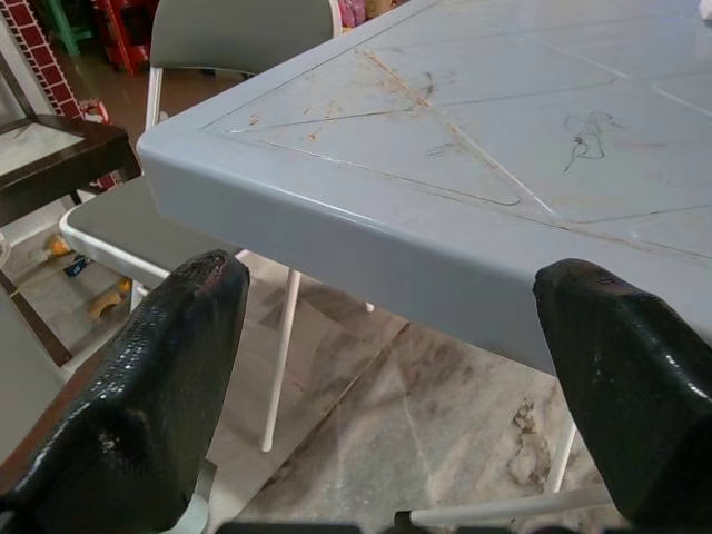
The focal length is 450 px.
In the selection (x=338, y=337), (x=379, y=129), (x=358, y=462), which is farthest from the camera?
(x=338, y=337)

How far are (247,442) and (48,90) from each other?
3.753ft

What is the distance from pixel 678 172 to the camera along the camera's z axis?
0.634 feet

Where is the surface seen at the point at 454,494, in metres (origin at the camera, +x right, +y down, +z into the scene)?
(0.171, 0.408, 0.781)

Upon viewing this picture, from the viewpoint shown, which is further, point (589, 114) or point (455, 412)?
point (455, 412)

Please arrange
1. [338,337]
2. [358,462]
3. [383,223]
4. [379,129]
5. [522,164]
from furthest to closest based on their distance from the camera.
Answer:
[338,337] > [358,462] > [379,129] > [522,164] > [383,223]

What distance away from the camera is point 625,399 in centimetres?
6.9

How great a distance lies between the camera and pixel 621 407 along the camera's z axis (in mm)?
70

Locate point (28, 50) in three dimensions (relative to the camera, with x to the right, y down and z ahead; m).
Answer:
(-0.890, -0.574, 1.201)

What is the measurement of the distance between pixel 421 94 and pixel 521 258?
6.37 inches

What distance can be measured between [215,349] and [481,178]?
0.152m

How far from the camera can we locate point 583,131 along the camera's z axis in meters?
0.227

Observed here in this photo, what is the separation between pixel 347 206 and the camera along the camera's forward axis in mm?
182

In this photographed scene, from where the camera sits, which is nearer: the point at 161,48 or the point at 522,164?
the point at 522,164

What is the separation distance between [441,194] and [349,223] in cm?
4.2

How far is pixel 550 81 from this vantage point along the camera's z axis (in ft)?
0.929

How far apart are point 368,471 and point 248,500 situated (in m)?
0.223

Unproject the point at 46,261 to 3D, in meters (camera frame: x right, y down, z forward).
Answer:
(-0.948, -0.002, 1.350)

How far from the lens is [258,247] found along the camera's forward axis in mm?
219

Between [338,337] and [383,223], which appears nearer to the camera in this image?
[383,223]

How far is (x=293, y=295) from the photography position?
780mm

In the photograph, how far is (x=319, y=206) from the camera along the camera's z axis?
0.606 ft

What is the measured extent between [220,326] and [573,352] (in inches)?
2.63
